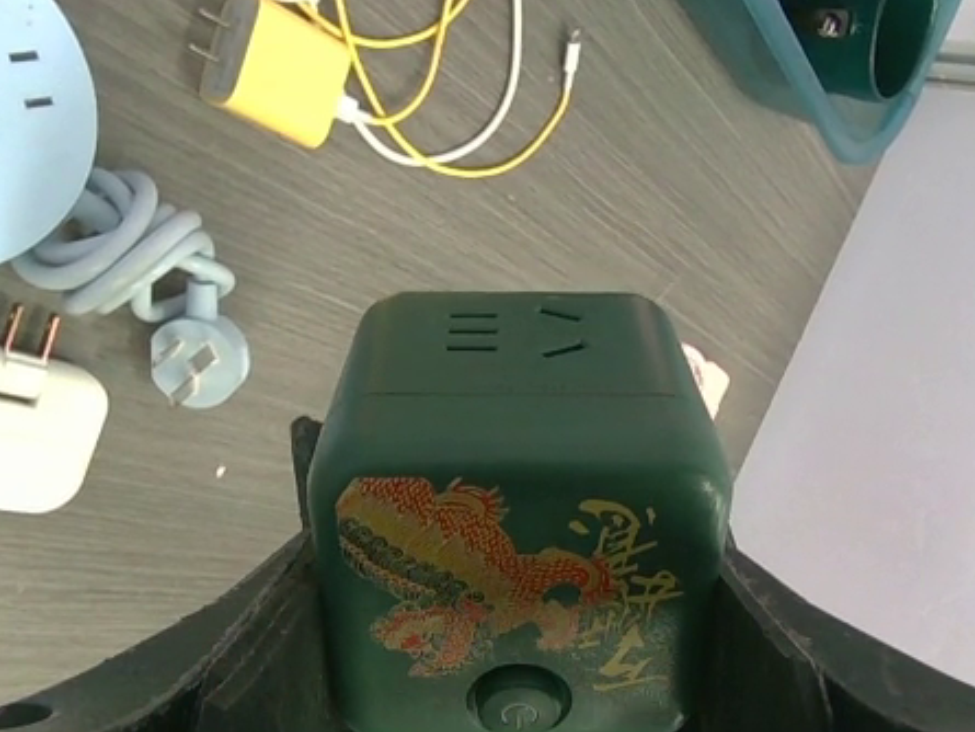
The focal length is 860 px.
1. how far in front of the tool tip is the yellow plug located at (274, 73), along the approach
Close to 22.5 cm.
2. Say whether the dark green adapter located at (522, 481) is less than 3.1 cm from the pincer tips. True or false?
False.
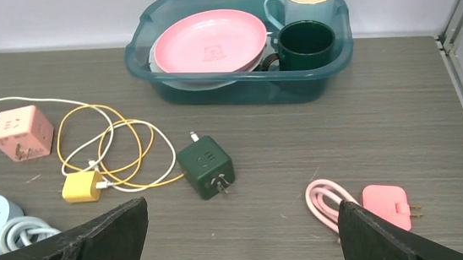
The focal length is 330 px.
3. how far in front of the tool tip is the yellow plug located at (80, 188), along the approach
Close to 19.0 cm.
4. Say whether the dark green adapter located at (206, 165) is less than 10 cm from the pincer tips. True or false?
False.
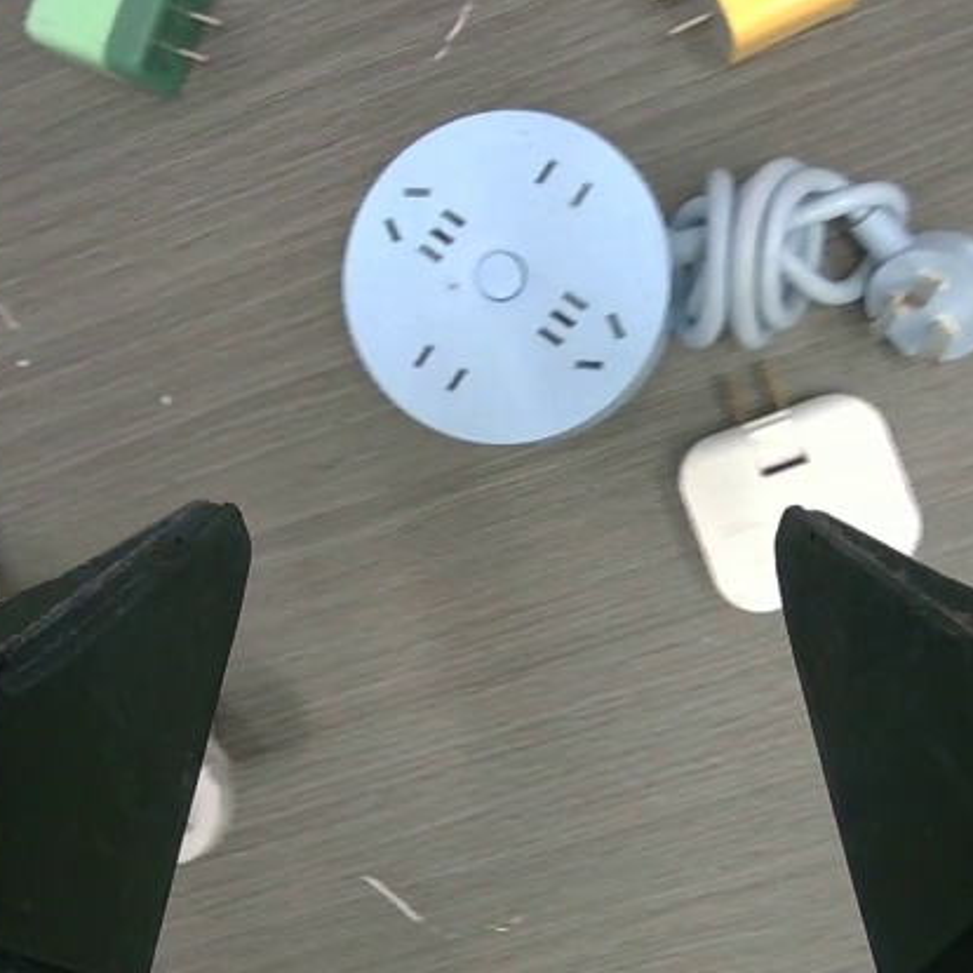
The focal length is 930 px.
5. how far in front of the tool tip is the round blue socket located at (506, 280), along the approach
Close to 12.4 cm.
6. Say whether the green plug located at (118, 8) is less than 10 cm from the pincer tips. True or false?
False.
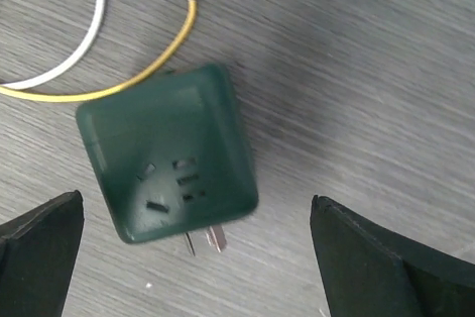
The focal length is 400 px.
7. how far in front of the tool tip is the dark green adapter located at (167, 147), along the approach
Close to 0.9 cm.
